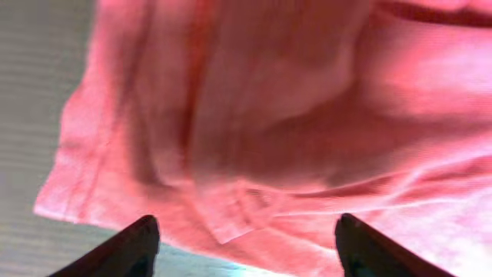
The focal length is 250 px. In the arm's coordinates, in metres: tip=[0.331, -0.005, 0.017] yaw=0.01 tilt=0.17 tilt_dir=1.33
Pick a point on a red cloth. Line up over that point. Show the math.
Red cloth: pixel (267, 115)
Going straight down, the gripper lands at: (243, 194)
Gap right in the picture: about 0.010 m
Gap up in the picture: about 0.038 m
Picture right, in the arm's axes = (cos(yaw), sin(yaw)) = (cos(0.01), sin(0.01)) = (1.000, 0.010)
Picture up, in the arm's axes = (-sin(yaw), cos(yaw)) = (-0.010, 1.000)
Move = gap right * picture right + gap up * picture up = 0.010 * (1.000, 0.010) + 0.038 * (-0.010, 1.000) = (0.010, 0.038) m
Target = tip + move = (0.331, -0.005) + (0.010, 0.038) = (0.341, 0.033) m
Length of the move = sqrt(0.010^2 + 0.038^2) = 0.039 m
Lined up to begin with (within 0.02 m)? 0.039 >= 0.02, so no
